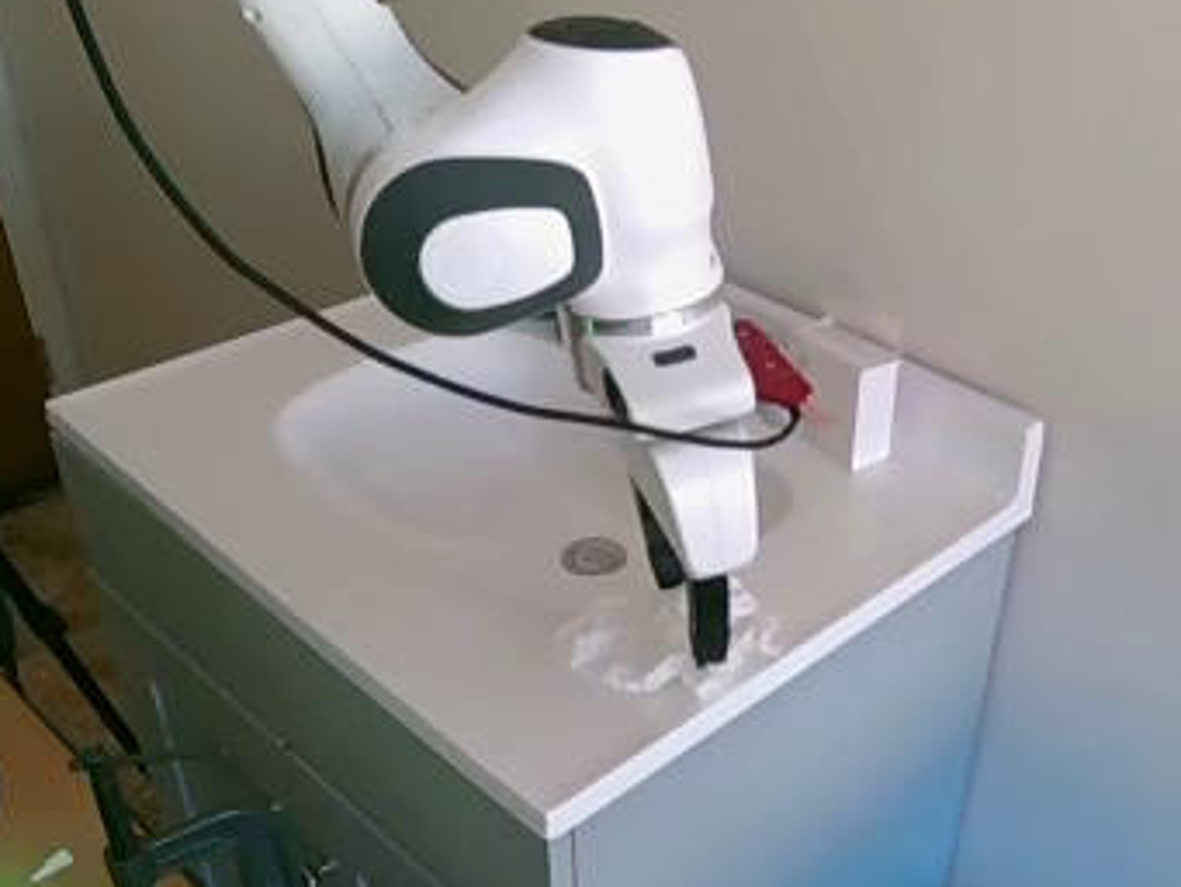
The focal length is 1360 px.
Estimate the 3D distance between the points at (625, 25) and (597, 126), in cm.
5.5
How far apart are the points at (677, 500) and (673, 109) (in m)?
0.183
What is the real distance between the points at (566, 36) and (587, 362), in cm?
15.5
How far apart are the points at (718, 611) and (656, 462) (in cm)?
13.0
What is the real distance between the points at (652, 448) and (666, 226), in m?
0.106
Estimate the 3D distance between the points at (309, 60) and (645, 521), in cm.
31.4
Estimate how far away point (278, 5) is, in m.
0.642
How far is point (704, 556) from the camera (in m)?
0.682
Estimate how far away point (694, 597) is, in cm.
74.8
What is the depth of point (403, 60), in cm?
68.5
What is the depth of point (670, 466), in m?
0.660
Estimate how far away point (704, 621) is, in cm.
76.3
